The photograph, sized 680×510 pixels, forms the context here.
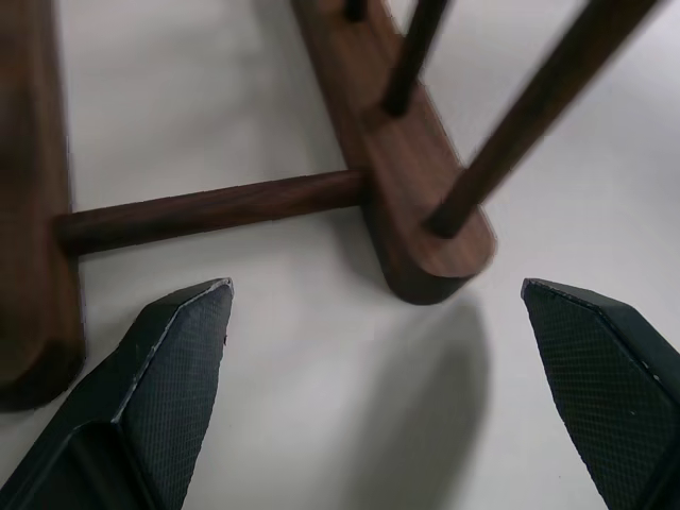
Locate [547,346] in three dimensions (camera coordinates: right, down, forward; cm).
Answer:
(4.5, 1.9, 8.8)

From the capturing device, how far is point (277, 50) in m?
0.149

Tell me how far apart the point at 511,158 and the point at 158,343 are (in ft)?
0.228

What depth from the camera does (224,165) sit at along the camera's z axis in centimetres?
12.3

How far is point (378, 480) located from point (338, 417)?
17mm

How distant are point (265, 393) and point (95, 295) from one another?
4.8 cm

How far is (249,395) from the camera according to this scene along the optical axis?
0.319 feet

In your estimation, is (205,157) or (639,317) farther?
(205,157)

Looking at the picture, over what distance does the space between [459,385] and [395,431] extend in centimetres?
2.1

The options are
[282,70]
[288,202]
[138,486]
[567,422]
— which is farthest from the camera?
[282,70]

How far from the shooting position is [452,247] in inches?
4.07

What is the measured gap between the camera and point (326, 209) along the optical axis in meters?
0.123

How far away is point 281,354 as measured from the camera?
103 mm

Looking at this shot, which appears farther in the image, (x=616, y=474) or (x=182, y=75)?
(x=182, y=75)

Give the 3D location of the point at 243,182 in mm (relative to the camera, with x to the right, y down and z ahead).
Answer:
(-28, -22, 122)

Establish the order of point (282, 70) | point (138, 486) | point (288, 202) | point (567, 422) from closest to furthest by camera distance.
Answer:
point (138, 486)
point (567, 422)
point (288, 202)
point (282, 70)

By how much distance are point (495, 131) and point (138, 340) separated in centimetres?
7.2

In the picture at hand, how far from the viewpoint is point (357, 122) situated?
0.389 feet

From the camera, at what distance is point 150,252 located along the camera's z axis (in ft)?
0.352

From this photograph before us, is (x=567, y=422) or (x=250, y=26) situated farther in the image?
(x=250, y=26)

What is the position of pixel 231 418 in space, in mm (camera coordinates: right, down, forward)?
(-24, 36, 94)

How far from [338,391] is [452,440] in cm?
3.0

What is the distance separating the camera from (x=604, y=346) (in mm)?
71
